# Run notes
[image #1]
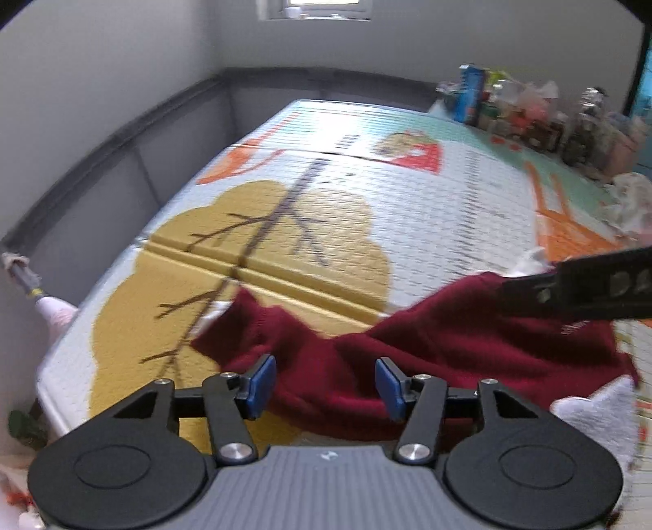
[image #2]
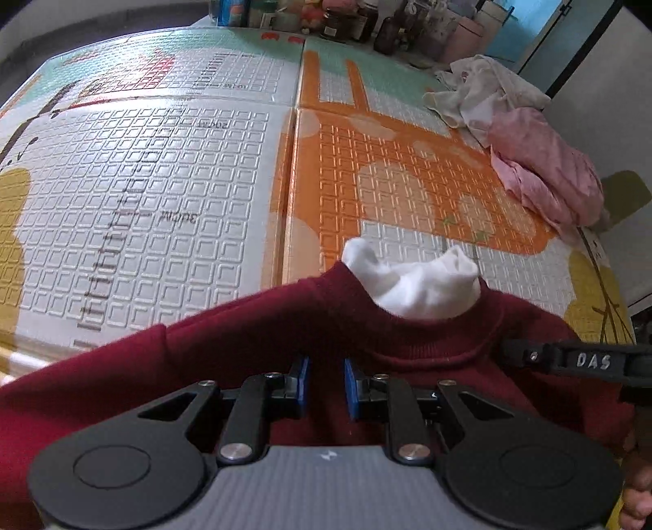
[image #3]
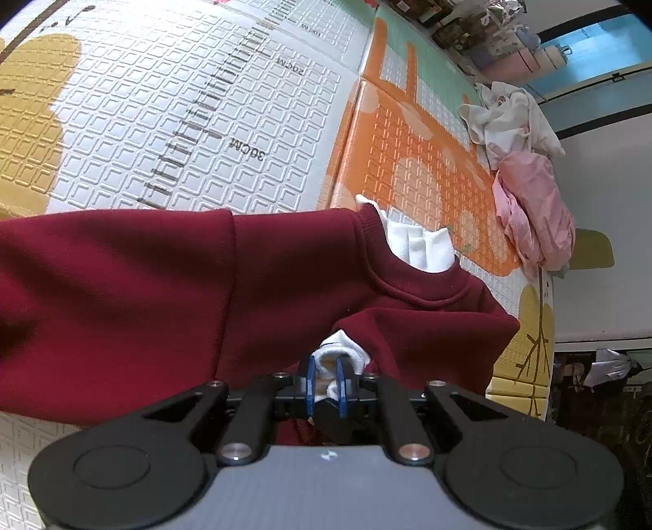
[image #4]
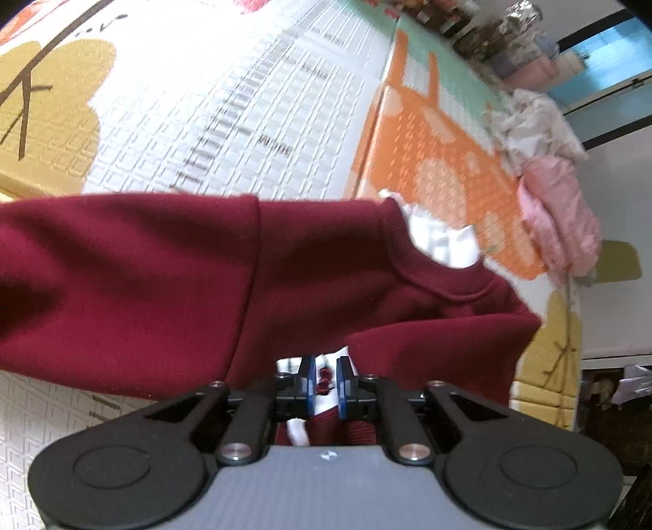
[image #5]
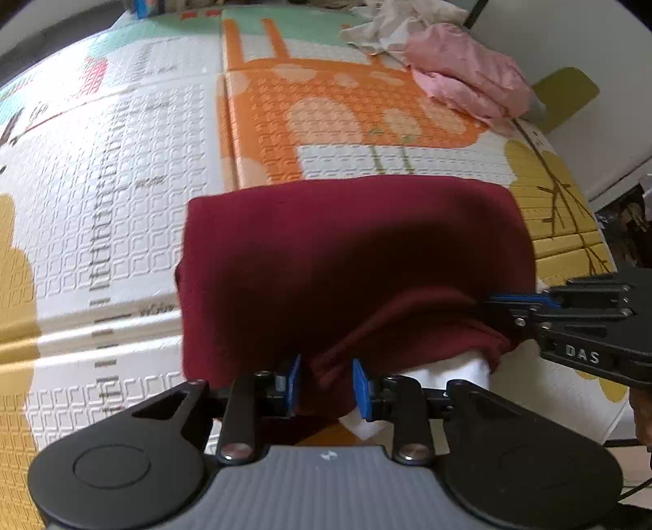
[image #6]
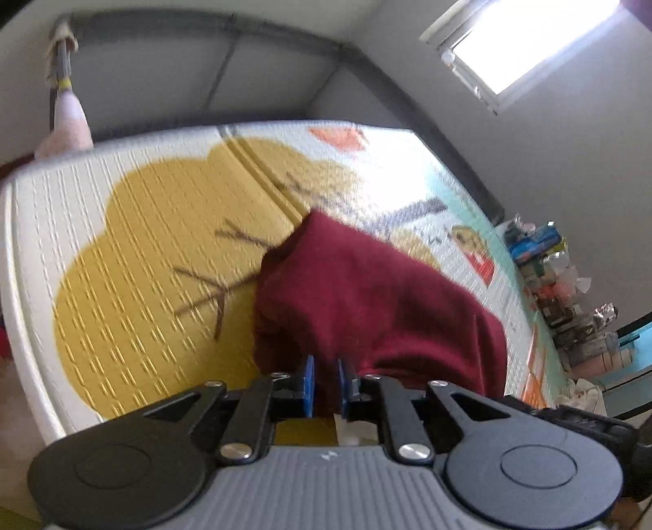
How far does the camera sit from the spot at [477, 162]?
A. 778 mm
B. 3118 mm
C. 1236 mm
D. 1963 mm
C
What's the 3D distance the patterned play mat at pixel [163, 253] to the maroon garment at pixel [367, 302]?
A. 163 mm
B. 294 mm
A
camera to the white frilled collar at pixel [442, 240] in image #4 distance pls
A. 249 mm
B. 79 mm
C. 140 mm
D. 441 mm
A
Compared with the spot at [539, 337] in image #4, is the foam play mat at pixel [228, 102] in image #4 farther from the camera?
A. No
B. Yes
A
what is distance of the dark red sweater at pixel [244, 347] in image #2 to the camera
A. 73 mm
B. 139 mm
B
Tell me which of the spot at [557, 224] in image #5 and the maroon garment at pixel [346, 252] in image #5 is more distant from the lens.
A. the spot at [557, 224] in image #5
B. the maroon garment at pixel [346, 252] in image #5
A
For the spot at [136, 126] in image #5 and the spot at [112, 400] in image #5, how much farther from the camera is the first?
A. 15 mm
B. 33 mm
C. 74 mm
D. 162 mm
C
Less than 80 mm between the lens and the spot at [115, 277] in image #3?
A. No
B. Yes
A
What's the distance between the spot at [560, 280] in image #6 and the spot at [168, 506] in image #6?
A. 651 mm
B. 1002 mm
B
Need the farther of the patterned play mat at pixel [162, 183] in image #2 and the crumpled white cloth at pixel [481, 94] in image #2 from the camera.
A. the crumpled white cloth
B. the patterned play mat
A
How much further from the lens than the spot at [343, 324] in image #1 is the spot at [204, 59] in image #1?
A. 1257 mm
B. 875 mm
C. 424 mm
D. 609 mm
B
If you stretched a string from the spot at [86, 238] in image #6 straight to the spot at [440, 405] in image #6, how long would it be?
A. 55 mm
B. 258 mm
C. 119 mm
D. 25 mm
B
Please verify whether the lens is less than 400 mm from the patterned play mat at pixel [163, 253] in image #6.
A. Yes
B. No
A
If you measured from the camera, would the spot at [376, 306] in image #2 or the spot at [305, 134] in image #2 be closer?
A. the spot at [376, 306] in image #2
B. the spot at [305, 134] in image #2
A
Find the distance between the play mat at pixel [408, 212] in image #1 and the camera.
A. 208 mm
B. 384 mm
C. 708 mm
B
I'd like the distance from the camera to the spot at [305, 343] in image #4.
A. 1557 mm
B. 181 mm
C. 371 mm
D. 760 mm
B
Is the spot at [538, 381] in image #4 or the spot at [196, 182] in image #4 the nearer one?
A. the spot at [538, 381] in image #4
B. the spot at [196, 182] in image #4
B
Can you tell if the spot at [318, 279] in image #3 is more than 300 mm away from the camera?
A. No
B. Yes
A
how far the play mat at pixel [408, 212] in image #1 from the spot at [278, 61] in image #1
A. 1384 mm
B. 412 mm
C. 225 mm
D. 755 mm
A
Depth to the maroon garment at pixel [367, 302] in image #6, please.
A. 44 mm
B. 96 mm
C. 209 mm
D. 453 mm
C
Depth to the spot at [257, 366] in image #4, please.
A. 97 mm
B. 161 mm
B
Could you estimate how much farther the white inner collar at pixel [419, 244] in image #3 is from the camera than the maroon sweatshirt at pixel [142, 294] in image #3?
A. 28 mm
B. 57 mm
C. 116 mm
C
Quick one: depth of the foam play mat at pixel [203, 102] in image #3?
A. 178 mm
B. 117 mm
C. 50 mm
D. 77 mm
A
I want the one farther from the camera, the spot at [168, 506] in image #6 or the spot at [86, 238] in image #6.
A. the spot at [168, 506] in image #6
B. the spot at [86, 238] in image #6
B
